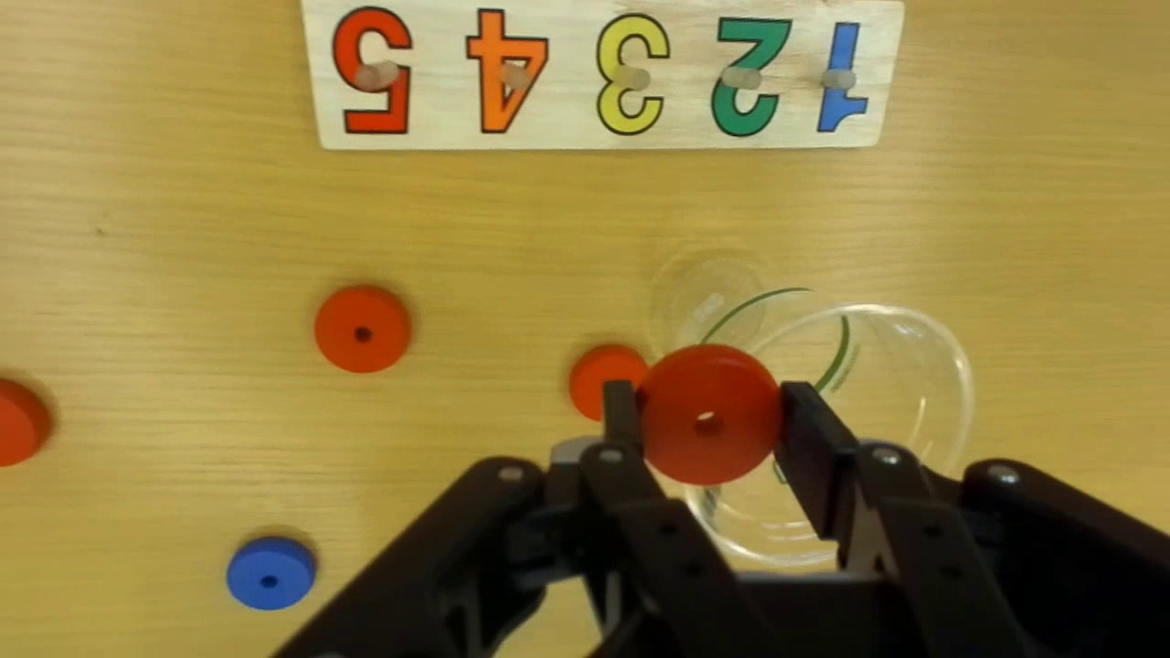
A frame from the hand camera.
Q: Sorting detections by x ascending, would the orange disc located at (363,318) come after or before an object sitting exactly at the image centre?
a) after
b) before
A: b) before
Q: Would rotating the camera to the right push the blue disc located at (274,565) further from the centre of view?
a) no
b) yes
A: b) yes
